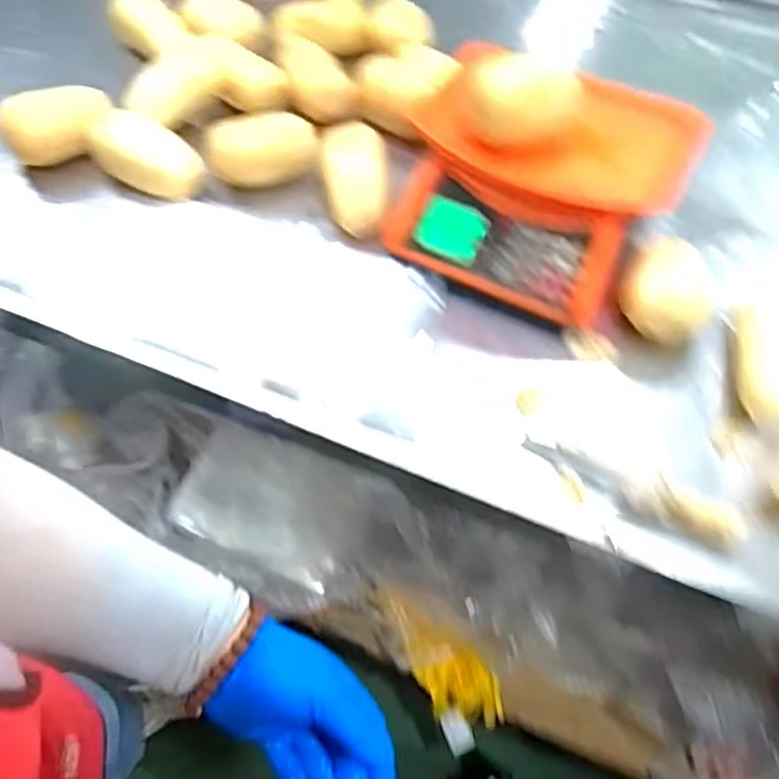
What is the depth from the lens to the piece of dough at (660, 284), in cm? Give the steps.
Edges: (667, 236), (667, 345)
True span across the line of sight ≈ 11.5 cm
Span in pixels = 345 - 236 = 109 px
Focal length ≈ 730 px
Distance from the camera = focal length · true span / span in pixels = 730 · 11.5 / 109 = 77.0 cm
